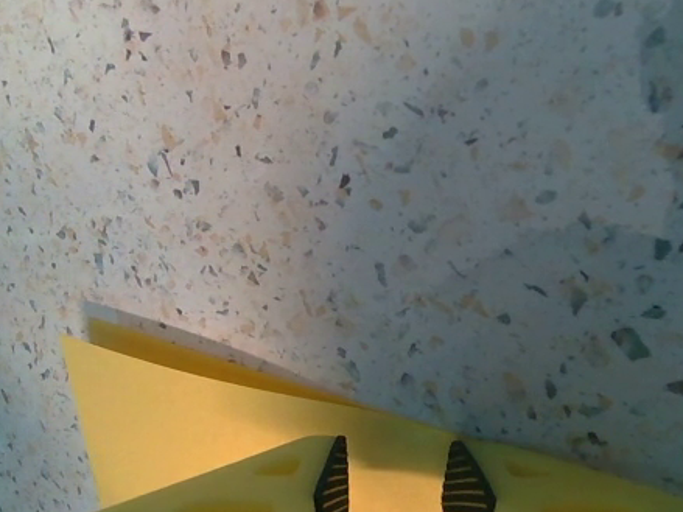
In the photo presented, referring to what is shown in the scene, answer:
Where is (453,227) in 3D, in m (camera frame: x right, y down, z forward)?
(0.015, -0.004, 0.083)

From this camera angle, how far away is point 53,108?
0.12 m

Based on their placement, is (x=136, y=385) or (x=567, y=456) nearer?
(x=567, y=456)

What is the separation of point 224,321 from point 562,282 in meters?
0.06

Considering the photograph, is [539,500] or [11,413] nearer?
[539,500]

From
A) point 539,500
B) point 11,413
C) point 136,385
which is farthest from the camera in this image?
point 11,413

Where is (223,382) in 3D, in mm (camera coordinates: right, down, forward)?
(-22, 23, 116)

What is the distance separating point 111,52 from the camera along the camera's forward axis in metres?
0.11

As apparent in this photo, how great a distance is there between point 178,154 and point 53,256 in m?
0.05

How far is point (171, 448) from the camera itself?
0.424 feet

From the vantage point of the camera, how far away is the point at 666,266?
0.225ft

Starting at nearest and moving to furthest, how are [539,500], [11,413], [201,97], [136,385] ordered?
[539,500] < [201,97] < [136,385] < [11,413]

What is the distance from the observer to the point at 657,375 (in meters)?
0.07

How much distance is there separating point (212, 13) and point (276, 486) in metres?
0.07

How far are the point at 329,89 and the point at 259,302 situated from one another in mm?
39

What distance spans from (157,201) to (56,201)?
1.20 inches

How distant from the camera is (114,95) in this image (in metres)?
0.11

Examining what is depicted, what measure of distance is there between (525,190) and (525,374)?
2.5 centimetres

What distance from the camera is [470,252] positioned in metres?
0.08

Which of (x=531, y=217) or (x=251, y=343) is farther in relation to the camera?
(x=251, y=343)

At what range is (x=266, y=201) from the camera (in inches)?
3.92

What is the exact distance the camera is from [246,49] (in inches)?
3.71

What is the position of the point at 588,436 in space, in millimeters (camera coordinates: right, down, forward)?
(33, 24, 79)
